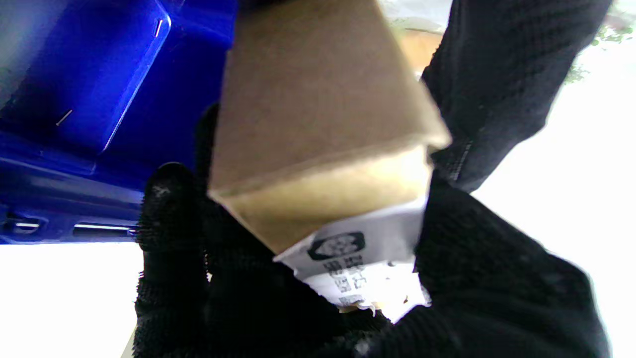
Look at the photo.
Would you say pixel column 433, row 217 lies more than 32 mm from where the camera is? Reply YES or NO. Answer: YES
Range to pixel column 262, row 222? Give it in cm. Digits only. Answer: 6.5
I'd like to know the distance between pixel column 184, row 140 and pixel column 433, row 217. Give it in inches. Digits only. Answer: 9.7
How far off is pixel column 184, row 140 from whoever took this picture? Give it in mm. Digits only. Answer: 255
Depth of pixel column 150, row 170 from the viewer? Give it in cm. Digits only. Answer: 24.8
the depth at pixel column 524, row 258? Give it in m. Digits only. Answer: 0.054
